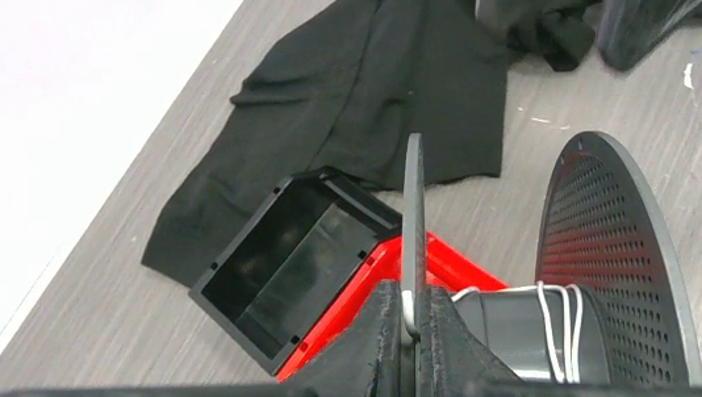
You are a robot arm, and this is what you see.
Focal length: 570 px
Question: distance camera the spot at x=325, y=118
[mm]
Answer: The camera is 620 mm from the spot at x=325, y=118.

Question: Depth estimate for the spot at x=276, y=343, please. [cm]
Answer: About 54.2 cm from the camera.

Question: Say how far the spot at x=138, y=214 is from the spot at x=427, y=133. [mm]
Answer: Estimated: 351 mm.

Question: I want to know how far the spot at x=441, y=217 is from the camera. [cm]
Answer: It's 55.8 cm away.

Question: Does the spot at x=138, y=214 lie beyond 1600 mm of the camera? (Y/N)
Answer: N.

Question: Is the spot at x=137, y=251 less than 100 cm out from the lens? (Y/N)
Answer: Y.

